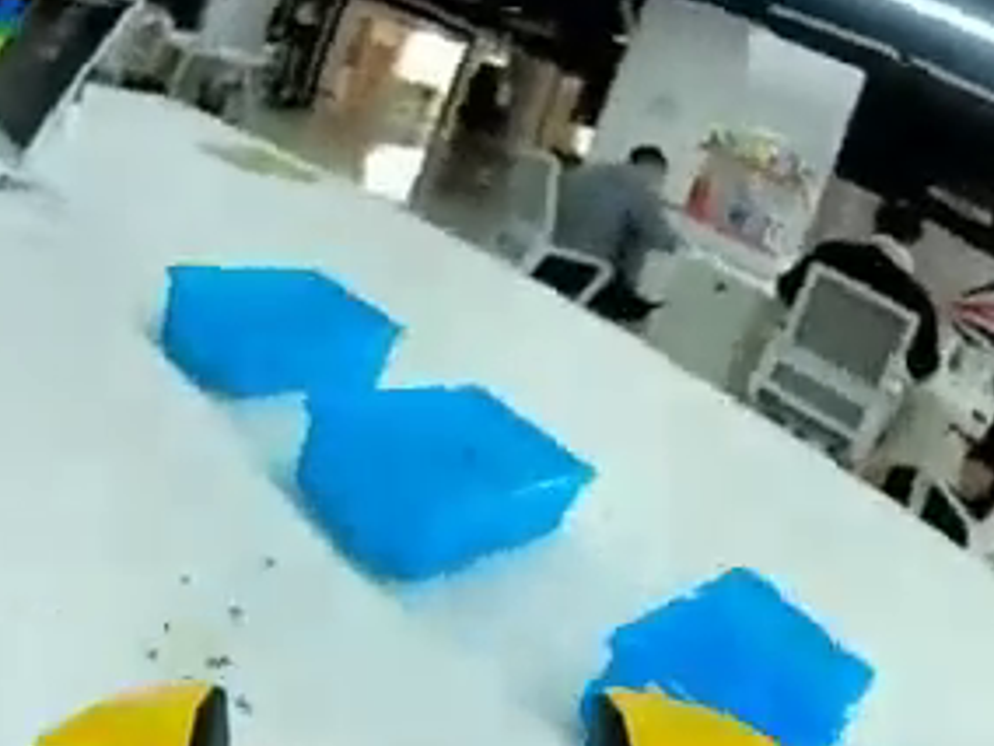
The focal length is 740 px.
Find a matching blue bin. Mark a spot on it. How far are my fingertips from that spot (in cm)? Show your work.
Where the fingertips would meet: pixel (462, 652), depth ≈ 12.8 cm
Matching blue bin: pixel (432, 450), depth ≈ 54.0 cm
Forward = object depth - fingertip depth = 54.0 - 12.8 = 41.2 cm
Right of the fingertips ≈ 1.2 cm
Down from the fingertips ≈ 1.8 cm
Straight-line distance = √(forward² + right² + down²) = √(41.2² + 1.2² + 1.8²) = 41.3 cm
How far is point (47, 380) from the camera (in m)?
0.46
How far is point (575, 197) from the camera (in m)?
3.00
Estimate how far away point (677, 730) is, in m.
0.09
